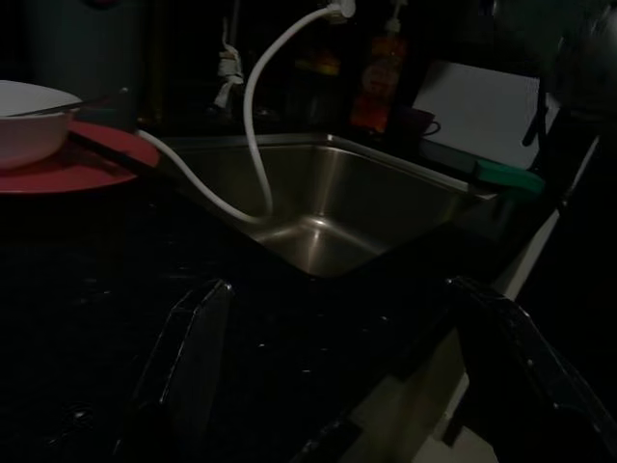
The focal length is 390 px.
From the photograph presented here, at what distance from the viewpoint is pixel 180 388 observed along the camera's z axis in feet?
0.238

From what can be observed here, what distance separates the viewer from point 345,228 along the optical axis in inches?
31.68

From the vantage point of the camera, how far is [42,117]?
11.15 inches

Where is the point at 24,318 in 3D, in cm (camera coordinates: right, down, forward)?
(-13.5, 4.2, 17.8)

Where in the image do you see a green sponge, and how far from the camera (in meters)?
[507, 176], 0.689 meters

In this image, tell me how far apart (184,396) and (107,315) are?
0.467ft

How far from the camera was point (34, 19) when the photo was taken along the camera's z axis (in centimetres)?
38.7

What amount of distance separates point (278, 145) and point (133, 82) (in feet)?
0.972

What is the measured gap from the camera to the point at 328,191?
814 millimetres

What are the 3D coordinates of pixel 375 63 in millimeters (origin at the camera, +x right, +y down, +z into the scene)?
(128, -343, 807)

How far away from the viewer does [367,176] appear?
776mm

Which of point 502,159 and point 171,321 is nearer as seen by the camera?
point 171,321

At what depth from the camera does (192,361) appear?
0.259ft

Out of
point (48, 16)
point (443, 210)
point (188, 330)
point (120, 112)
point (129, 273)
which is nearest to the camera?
point (188, 330)

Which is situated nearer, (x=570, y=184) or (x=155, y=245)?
(x=155, y=245)

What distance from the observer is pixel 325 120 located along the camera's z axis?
2.786ft

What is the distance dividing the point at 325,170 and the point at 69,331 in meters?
0.662

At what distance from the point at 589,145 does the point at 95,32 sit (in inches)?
33.61
